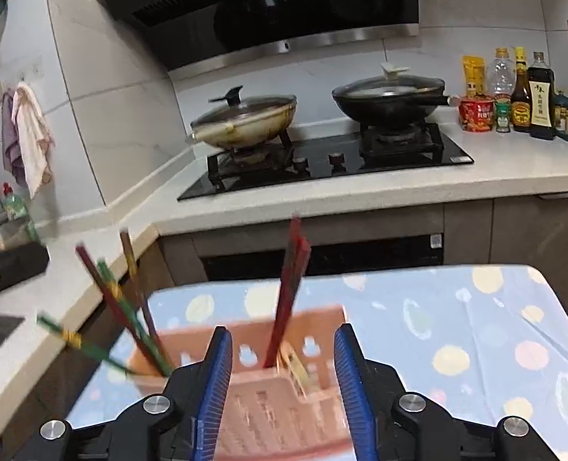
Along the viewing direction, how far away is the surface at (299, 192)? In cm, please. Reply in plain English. Around 78.9 cm.
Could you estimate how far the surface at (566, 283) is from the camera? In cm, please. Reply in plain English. It's roughly 73.0 cm from the lens.
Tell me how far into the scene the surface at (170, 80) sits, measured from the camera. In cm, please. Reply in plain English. 122.5 cm.
